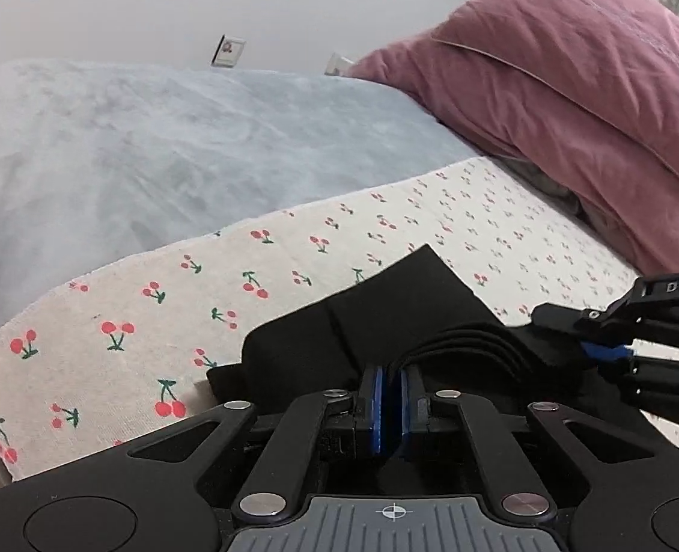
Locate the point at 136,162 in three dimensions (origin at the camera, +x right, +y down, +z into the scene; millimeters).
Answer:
(-130, -69, 255)

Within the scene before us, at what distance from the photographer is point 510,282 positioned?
376 mm

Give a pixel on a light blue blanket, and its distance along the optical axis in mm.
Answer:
(155, 150), 275 mm

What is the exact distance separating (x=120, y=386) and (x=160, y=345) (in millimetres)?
28

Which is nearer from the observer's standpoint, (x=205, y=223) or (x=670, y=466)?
(x=670, y=466)

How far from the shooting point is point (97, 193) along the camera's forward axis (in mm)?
221

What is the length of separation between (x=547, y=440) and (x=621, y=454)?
1.5 cm

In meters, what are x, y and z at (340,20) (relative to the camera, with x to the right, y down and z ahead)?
(-0.019, -0.828, 1.291)

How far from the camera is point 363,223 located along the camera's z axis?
1.104 feet

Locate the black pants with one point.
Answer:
(396, 306)

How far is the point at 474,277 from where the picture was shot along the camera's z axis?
1.154 ft

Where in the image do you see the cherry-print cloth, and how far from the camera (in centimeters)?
(155, 306), 19.6 centimeters

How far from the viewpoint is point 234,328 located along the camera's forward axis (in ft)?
0.686

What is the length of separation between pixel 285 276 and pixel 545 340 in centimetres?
14.5

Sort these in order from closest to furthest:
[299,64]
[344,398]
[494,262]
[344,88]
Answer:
[344,398] < [494,262] < [344,88] < [299,64]

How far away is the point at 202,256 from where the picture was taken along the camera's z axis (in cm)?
23.3

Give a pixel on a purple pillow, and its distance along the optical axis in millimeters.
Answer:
[606,101], 540 millimeters

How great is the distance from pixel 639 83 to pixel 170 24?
39.88 inches

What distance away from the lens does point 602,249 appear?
0.574m

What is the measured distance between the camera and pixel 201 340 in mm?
195
